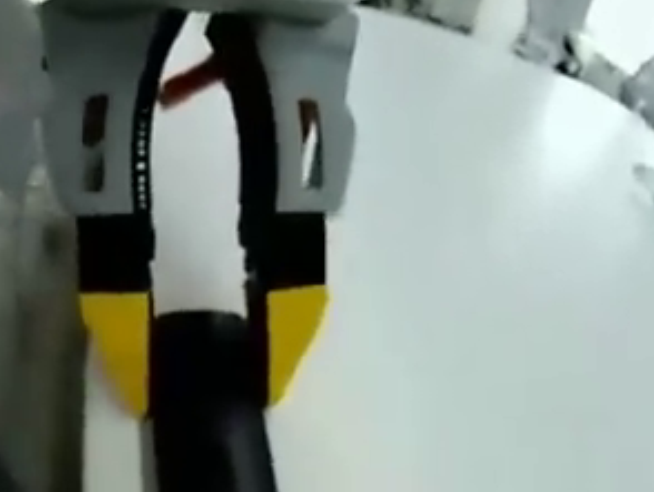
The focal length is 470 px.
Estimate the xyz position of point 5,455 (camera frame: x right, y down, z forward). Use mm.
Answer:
(-118, 76, 133)

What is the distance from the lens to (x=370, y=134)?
358 mm

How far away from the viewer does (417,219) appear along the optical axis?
0.947 ft

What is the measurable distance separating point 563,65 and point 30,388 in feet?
10.86

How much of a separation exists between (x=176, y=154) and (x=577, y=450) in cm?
27.4

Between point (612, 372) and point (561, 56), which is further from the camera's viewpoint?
point (561, 56)

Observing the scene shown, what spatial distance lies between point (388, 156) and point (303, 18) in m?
0.22

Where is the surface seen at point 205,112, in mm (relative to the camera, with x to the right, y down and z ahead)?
(-81, -96, 317)

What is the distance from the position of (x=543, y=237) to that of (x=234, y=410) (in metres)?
0.27

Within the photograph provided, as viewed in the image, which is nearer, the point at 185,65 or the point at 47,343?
the point at 47,343

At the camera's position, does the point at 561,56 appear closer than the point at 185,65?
No

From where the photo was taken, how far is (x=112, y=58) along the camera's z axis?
0.376 ft

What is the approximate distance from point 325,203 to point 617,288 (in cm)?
28.9

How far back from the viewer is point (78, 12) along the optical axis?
0.346 ft

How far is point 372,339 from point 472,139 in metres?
0.28

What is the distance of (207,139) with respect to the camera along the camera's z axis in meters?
0.29

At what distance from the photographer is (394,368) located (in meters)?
0.20

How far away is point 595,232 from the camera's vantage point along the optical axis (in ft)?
1.22

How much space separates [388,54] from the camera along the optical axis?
54.9 centimetres

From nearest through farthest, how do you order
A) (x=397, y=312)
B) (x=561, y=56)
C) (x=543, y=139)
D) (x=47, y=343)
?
1. (x=47, y=343)
2. (x=397, y=312)
3. (x=543, y=139)
4. (x=561, y=56)

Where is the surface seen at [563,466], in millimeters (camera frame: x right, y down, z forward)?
(120, 96, 189)

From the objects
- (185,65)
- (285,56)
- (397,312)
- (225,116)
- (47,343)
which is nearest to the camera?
(285,56)

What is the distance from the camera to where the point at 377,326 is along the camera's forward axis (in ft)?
0.70
